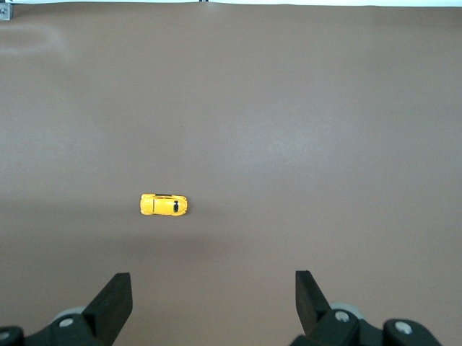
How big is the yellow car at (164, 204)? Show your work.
Real span ≈ 10.4 cm
Endpoints: (140, 203), (187, 205)
Span in the image = √((187 − 140)² + (205 − 203)²) = 47 px
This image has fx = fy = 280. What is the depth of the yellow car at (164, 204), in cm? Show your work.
Depth = focal length × real span ÷ span in the image = 280 × 10.4 ÷ 47 = 62.0 cm
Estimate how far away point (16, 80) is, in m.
0.647
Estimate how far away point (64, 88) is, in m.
0.646
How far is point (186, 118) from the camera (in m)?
0.644
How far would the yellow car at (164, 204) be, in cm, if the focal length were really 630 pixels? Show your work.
Depth = focal length × real span ÷ span in the image = 630 × 10.4 ÷ 47 = 139.4 cm
